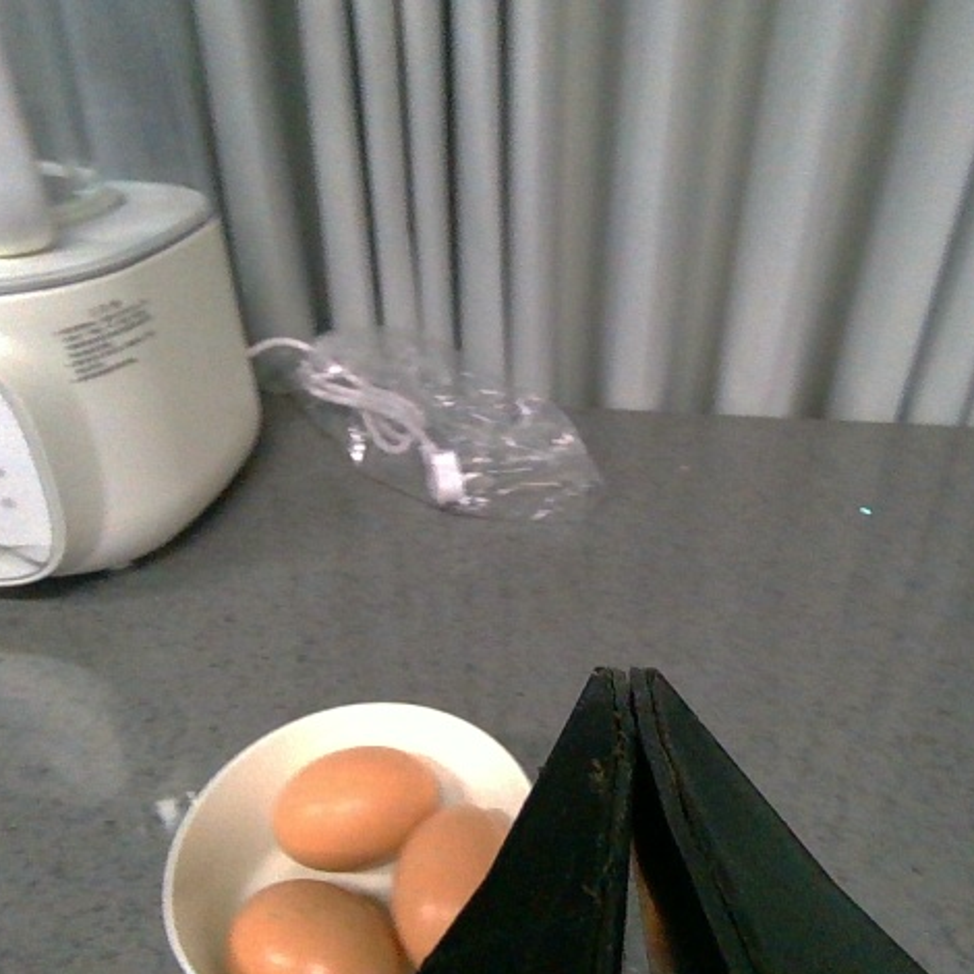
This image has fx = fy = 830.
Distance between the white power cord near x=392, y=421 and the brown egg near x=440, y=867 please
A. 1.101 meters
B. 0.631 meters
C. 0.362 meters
C
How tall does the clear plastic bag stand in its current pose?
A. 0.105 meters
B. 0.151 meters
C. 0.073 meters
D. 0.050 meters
D
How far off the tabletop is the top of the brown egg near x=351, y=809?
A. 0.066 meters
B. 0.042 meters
B
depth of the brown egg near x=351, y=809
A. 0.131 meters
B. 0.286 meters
B
